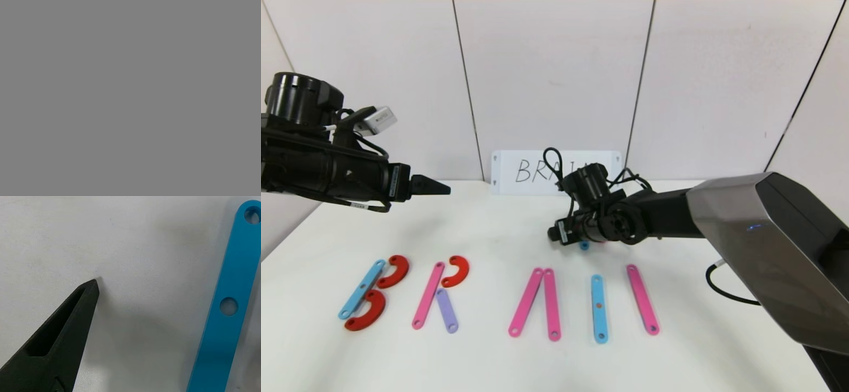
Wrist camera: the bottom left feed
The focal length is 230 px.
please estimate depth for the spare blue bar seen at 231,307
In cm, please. About 11.6 cm
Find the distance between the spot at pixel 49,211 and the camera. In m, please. About 0.143 m
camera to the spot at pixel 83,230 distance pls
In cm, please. About 13.8 cm
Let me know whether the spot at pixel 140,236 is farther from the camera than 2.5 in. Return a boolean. True
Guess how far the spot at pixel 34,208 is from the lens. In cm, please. About 14.5 cm
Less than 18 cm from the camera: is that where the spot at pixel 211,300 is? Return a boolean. True
